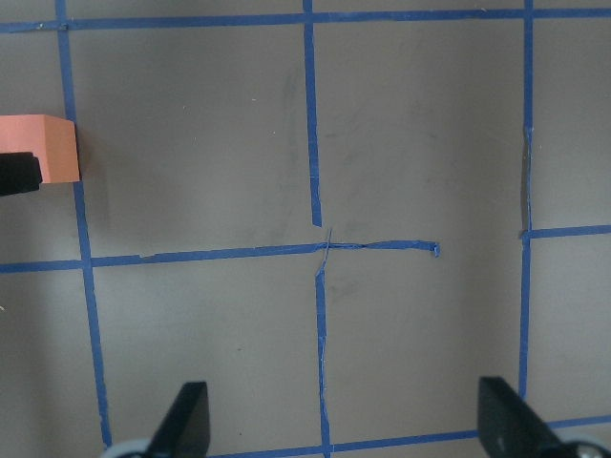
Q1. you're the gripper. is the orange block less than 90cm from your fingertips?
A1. yes

